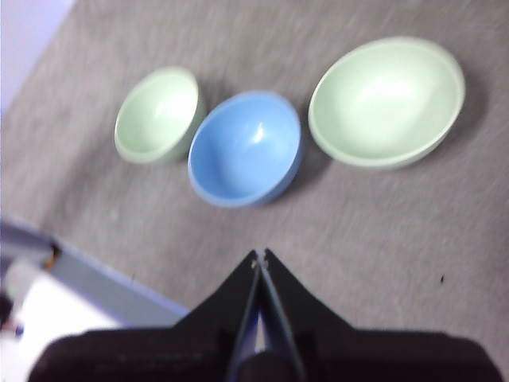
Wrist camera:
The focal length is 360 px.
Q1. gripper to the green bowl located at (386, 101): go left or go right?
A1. Right.

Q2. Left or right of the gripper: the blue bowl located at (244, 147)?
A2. Left.

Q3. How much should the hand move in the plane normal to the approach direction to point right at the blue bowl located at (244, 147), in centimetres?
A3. 2.0 centimetres to the left, then 4.3 centimetres down.

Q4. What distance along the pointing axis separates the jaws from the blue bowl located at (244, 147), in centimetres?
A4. Around 33.3 centimetres.

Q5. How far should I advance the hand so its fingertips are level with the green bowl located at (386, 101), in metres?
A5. Around 0.281 metres.

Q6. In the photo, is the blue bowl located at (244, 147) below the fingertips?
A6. No.

